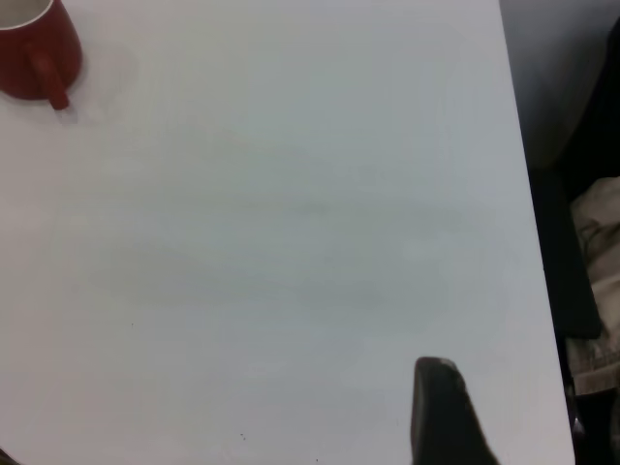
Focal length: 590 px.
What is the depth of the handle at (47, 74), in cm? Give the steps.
True size ≈ 5.8 cm
Opposite edges: (35, 47), (62, 108)
Size in the image = sqrt((62 - 35)^2 + (108 - 47)^2) = 67 px
Distance = focal length * true size / size in the image = 590 * 5.8 / 67 = 51.1 cm
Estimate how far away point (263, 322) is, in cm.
48.7
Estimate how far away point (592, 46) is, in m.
0.928
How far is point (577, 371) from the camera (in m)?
0.780
